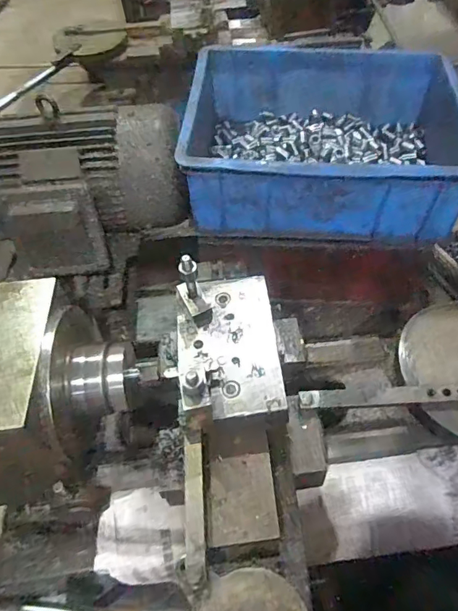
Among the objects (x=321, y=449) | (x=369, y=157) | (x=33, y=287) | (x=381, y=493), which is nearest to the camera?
(x=33, y=287)

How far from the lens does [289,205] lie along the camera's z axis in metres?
0.616

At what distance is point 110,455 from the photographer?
53.9 centimetres

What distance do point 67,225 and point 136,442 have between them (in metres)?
0.294

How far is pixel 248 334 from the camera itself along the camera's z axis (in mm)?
538

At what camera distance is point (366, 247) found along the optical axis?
67.7 cm

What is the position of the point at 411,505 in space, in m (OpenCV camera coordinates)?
(0.231, 0.249, 0.585)

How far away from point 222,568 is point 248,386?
166 millimetres

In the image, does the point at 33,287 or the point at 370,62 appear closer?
the point at 33,287

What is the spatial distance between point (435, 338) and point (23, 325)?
0.471m

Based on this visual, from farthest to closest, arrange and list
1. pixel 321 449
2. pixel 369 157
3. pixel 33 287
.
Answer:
pixel 369 157 > pixel 321 449 > pixel 33 287

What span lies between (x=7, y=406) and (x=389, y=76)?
0.742 m

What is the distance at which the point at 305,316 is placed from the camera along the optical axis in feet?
2.544

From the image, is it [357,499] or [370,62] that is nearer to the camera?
[357,499]

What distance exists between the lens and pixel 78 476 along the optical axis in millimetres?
518

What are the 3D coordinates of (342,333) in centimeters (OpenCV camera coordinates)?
(18.4, 4.4, 73.2)

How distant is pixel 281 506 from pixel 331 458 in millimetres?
96

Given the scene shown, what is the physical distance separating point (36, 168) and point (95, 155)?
80mm

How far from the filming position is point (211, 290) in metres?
0.572

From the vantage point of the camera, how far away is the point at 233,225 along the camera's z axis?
65.6 centimetres

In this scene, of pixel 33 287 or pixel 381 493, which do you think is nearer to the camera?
pixel 33 287

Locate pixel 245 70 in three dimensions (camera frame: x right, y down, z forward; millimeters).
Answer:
(27, -392, 724)

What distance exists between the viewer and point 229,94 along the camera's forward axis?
29.48 inches
